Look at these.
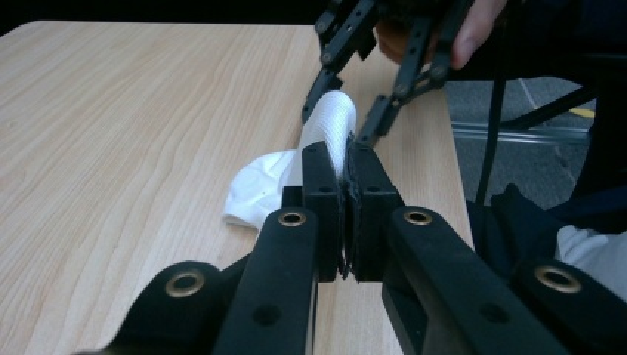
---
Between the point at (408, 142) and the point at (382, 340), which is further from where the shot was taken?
I'd go with the point at (408, 142).
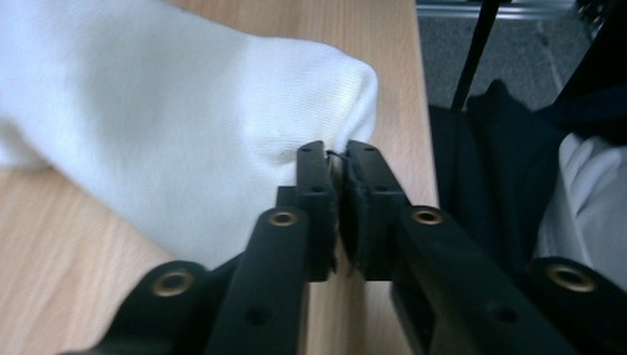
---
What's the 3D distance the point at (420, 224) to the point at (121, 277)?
Looks like 94 millimetres.
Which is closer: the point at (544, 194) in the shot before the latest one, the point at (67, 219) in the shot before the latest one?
The closer one is the point at (67, 219) in the shot before the latest one.
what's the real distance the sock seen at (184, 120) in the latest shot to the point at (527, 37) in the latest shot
Somewhere around 1230 millimetres.
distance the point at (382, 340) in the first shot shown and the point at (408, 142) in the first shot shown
Around 159 millimetres.
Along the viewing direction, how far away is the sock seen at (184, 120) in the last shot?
About 102 millimetres from the camera.
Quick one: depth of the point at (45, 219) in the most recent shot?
About 111 millimetres from the camera.
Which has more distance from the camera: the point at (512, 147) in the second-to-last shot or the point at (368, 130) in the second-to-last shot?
That's the point at (512, 147) in the second-to-last shot.
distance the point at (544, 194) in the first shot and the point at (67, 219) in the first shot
1234 millimetres
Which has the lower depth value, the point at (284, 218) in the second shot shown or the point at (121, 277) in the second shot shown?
The point at (284, 218) in the second shot shown, it seems.
